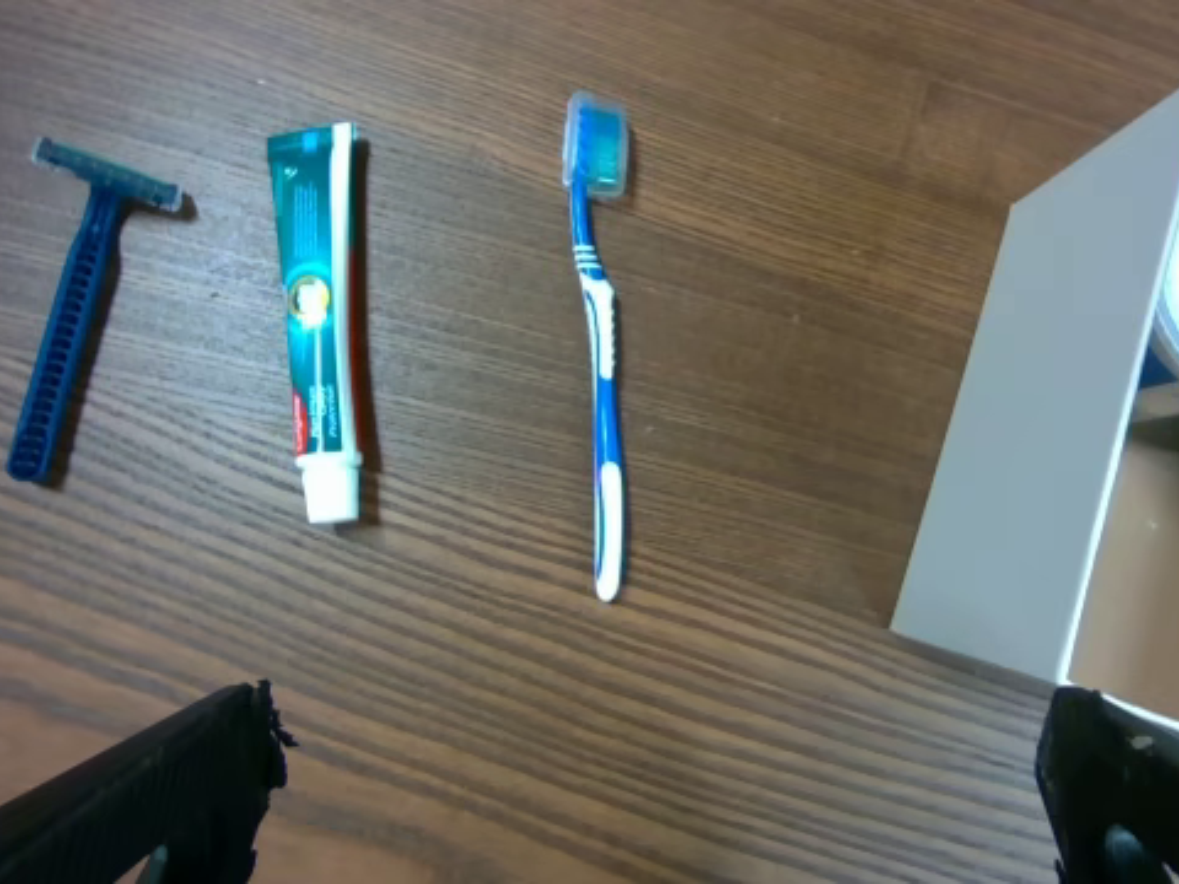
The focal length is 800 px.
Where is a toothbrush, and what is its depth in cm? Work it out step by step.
Location: (598, 121)
Edges: (595, 99), (595, 593)
Span in pixels = 593 - 99 = 494 px
Physical span ≈ 18.7 cm
Depth = focal length * physical span / span in pixels = 800 * 18.7 / 494 = 30.3 cm
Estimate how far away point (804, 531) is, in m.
0.302
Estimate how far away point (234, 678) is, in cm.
27.3
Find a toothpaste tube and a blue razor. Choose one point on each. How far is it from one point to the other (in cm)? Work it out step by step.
Toothpaste tube: pixel (308, 155), depth ≈ 28.6 cm
Blue razor: pixel (116, 185), depth ≈ 27.7 cm
Offset in the image plane ≈ 6.5 cm
Depth offset = 28.6 - 27.7 = 0.9 cm
Straight-line distance = sqrt(offset in the image plane^2 + depth offset^2) = sqrt(6.5^2 + 0.9^2) = 6.6 cm
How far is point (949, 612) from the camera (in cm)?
27.2
